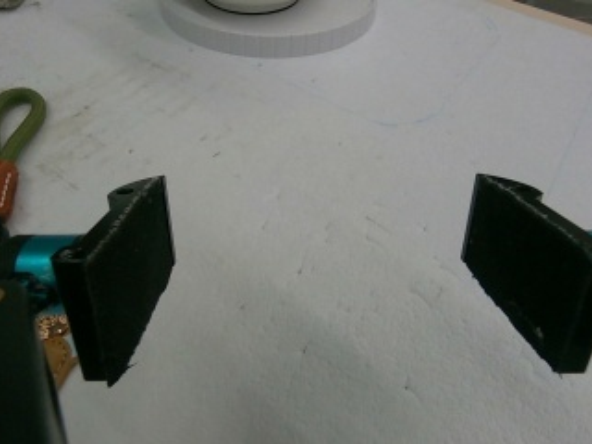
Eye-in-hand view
[INFO] depth at the surface at 393,319: 156 millimetres
[INFO] the surface at 513,348 camera depth: 151 millimetres
[INFO] Euclidean distance the surface at 513,348 to the surface at 241,263: 109 millimetres
[INFO] the surface at 147,26-the surface at 241,263 closer to camera: the surface at 241,263
[INFO] the surface at 145,21 distance from viewpoint: 289 millimetres
